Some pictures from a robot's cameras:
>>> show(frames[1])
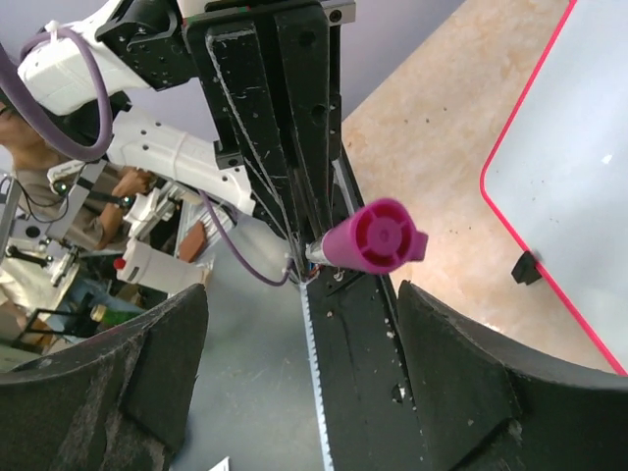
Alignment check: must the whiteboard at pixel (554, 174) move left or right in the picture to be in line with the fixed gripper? left
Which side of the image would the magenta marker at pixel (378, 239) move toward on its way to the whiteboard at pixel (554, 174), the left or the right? right
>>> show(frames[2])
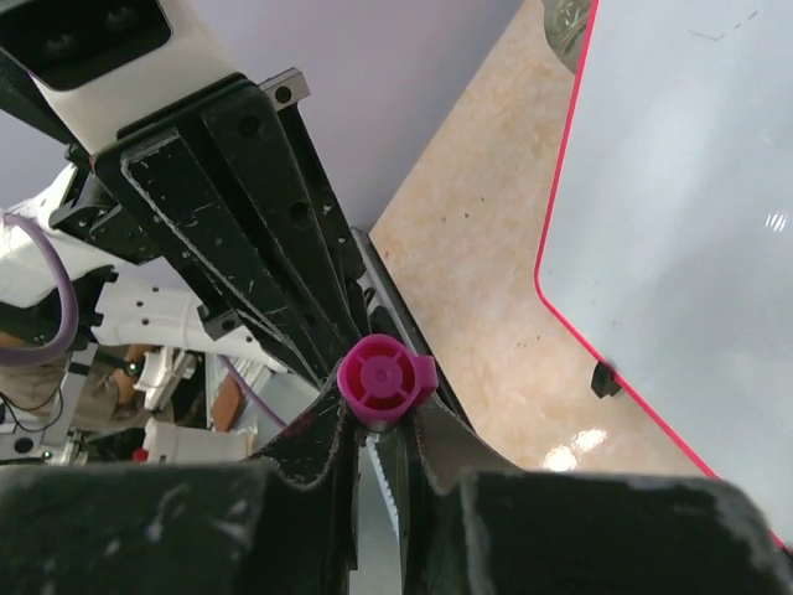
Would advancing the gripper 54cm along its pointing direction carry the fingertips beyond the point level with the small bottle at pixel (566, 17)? yes
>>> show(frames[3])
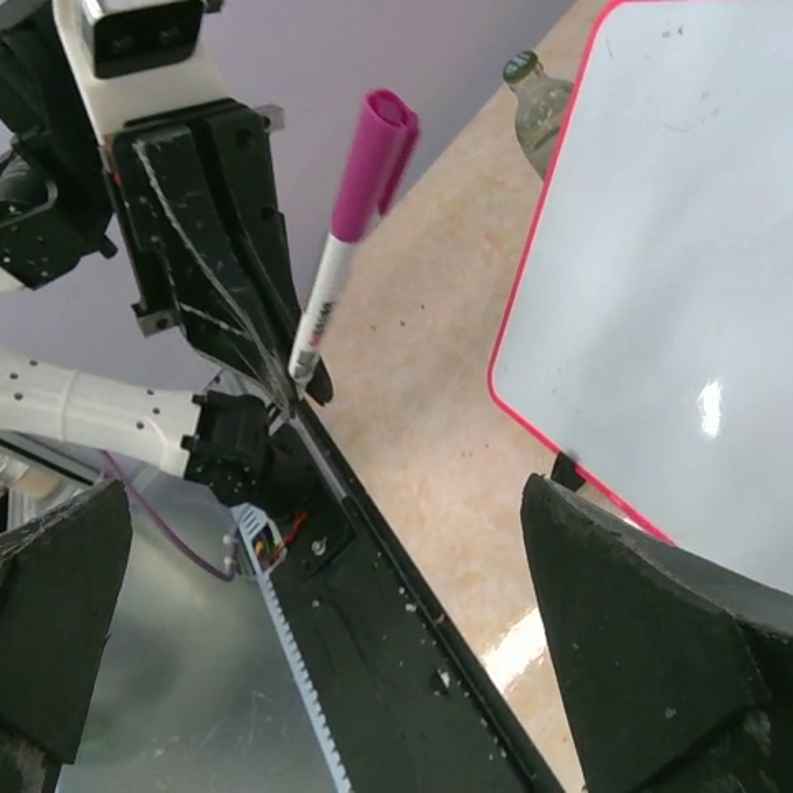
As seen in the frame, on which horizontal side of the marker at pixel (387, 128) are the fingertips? left
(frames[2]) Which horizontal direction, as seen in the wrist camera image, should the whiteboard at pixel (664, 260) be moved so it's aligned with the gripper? left
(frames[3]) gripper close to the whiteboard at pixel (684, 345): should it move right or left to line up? right
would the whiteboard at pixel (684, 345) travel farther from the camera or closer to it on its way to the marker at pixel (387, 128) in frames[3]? closer
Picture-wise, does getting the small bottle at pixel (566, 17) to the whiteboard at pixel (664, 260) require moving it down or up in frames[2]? down
